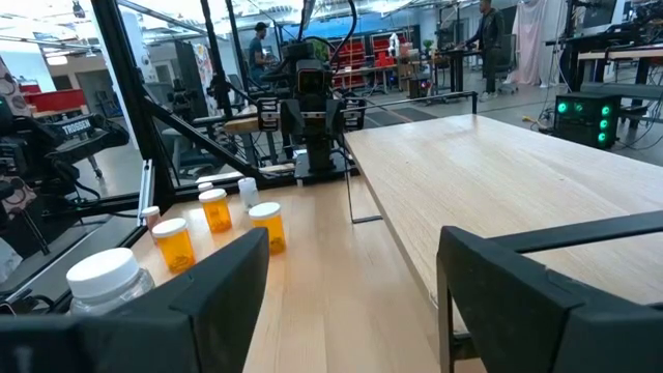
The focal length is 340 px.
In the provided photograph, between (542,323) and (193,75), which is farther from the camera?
(193,75)

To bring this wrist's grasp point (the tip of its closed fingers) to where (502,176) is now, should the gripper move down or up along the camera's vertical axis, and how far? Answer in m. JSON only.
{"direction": "up", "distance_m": 0.027}

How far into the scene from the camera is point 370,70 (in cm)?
413.9

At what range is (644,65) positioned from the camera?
2667 millimetres

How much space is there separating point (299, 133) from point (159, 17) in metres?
3.358

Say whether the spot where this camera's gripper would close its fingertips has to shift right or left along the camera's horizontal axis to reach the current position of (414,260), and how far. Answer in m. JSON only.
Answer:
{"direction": "right", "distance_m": 0.031}

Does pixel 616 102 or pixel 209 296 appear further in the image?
pixel 616 102

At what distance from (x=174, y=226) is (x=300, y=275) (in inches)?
7.48

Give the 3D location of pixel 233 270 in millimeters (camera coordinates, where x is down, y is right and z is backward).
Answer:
(19, -22, -75)

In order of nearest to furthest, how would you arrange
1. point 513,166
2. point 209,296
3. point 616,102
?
1. point 209,296
2. point 513,166
3. point 616,102

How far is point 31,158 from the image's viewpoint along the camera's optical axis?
66.8 centimetres

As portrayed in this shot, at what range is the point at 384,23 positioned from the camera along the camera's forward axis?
163.94 inches

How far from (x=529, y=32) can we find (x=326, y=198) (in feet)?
14.310

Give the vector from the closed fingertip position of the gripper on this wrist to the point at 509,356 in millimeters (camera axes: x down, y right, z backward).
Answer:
(20, 30, 33)

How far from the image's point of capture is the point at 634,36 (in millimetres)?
2585

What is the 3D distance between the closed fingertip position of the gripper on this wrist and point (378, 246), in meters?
0.376

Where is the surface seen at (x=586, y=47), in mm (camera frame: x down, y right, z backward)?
(-1216, 2199, -2886)

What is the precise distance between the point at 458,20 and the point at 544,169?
4.472 meters

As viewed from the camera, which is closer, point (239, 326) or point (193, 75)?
point (239, 326)

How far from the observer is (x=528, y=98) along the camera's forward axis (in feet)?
12.016

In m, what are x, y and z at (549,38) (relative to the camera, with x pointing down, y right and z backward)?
(-1.686, 2.455, -3.779)

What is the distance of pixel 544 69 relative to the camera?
388.0cm

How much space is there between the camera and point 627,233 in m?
0.151

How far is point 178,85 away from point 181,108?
342 millimetres

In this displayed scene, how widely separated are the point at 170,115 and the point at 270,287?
48.2 centimetres

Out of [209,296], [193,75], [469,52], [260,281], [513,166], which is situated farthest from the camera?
[469,52]

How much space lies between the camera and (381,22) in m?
4.159
